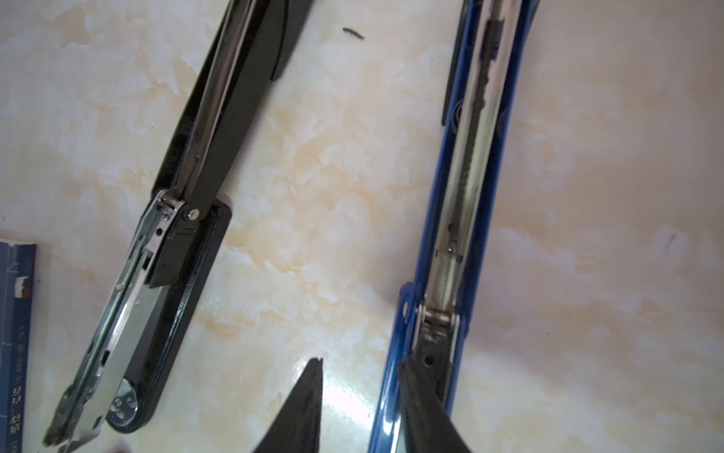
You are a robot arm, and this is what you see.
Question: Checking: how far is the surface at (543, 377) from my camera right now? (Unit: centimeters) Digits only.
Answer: 11.6

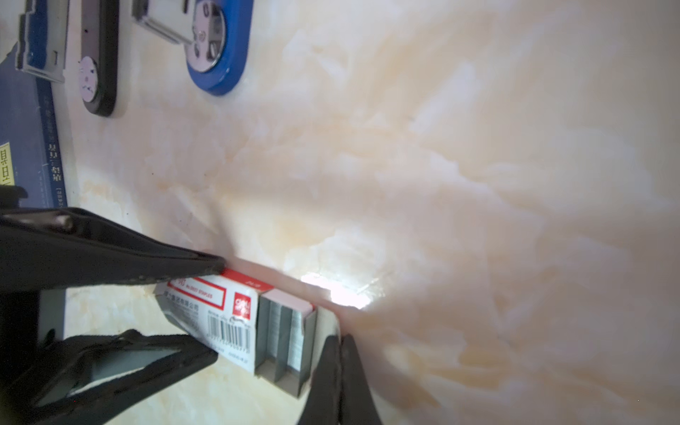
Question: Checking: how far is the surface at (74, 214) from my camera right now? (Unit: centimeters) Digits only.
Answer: 10.9

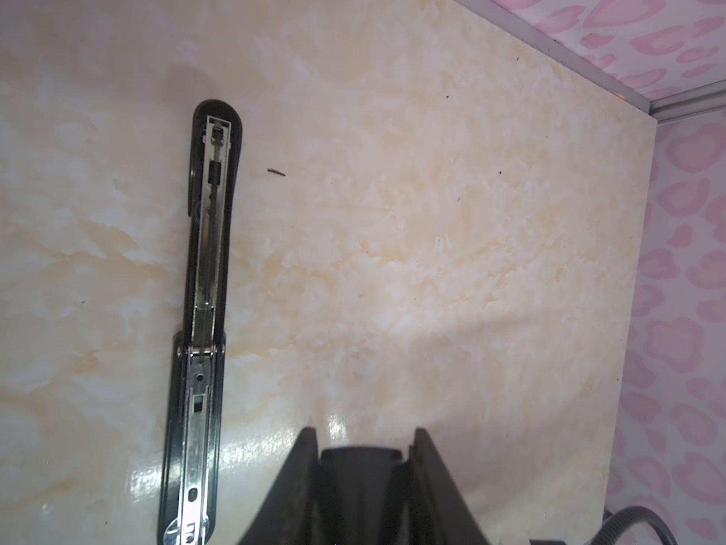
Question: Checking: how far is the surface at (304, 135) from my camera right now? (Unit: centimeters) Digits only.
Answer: 23.5

